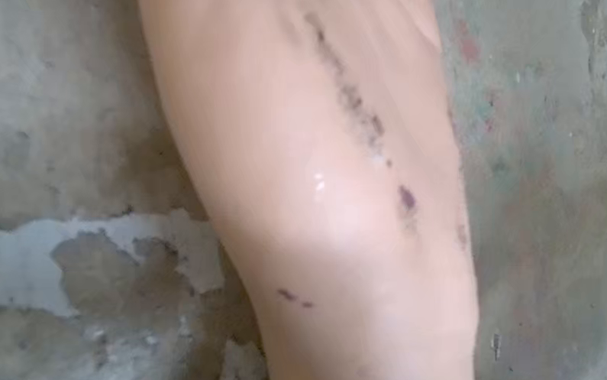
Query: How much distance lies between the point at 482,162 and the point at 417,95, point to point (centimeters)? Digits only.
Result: 10.0
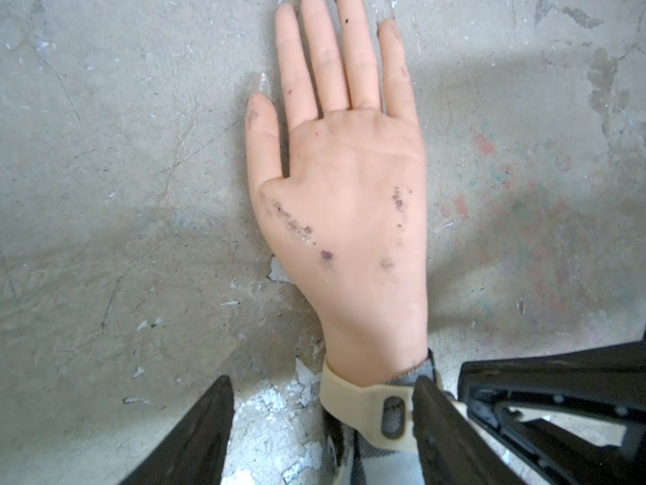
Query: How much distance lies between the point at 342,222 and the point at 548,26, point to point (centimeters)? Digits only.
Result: 25.3
